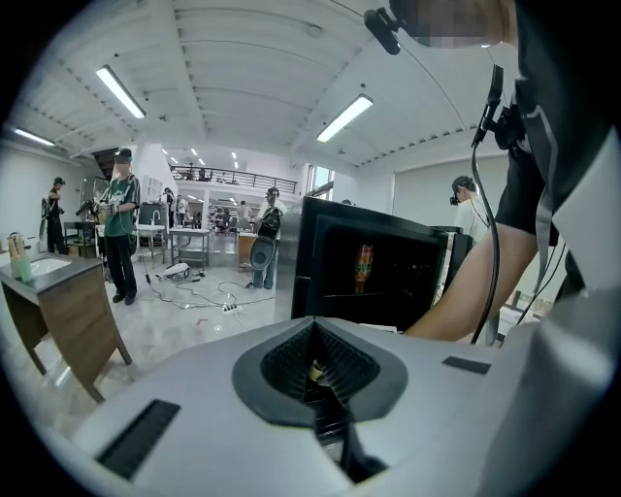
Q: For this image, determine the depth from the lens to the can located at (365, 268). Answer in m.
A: 0.422 metres or so.
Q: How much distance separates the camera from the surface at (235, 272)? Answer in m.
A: Roughly 2.594 metres.
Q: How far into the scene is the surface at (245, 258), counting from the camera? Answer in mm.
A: Looks like 2760 millimetres.
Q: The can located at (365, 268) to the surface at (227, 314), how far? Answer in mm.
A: Straight line: 1617 millimetres.
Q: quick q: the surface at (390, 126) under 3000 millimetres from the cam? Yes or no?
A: Yes
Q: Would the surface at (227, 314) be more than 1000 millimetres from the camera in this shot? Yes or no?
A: Yes
